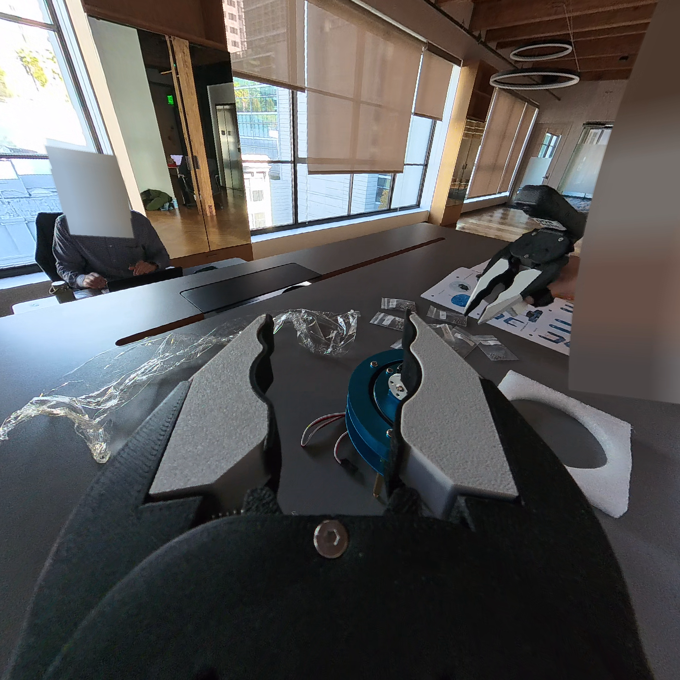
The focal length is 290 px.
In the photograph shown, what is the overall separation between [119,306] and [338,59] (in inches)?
178.12

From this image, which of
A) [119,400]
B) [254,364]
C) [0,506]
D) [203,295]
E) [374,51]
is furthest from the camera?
[374,51]

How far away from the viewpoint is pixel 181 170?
2.419 meters

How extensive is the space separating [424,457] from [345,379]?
27.1cm

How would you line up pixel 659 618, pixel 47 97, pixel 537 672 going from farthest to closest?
1. pixel 47 97
2. pixel 659 618
3. pixel 537 672

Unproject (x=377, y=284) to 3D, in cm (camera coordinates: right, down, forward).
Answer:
(7.5, -11.3, 57.7)

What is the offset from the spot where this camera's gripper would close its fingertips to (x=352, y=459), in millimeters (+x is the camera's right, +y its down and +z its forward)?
(12, 119, 98)

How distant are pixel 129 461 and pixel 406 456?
66mm

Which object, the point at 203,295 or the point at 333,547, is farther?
the point at 203,295

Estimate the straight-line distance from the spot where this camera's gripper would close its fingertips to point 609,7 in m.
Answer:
6.791

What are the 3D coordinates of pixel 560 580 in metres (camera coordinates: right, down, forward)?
(0.037, 0.041, 0.048)

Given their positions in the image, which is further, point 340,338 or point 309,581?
point 340,338

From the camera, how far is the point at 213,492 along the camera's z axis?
0.062 metres

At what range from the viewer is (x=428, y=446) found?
7.0cm

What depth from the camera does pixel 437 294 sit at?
0.552 meters

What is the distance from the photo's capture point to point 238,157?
8.934ft

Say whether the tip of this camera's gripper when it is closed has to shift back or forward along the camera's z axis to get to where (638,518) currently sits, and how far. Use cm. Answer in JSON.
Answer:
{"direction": "forward", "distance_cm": 7.2}

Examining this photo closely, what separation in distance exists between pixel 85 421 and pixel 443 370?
0.302m

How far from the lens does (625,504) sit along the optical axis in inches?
8.69

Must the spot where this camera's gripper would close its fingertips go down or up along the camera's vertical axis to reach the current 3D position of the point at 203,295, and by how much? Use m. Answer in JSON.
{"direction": "up", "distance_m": 0.062}

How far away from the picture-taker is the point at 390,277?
61.4 centimetres

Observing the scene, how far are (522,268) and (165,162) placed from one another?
285.6 cm

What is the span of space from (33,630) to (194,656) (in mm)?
28

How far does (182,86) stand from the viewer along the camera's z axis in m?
2.201

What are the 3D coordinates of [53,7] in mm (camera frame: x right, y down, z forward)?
(-1999, -2320, 1990)

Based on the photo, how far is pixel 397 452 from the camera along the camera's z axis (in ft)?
0.242

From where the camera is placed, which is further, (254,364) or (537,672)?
(254,364)
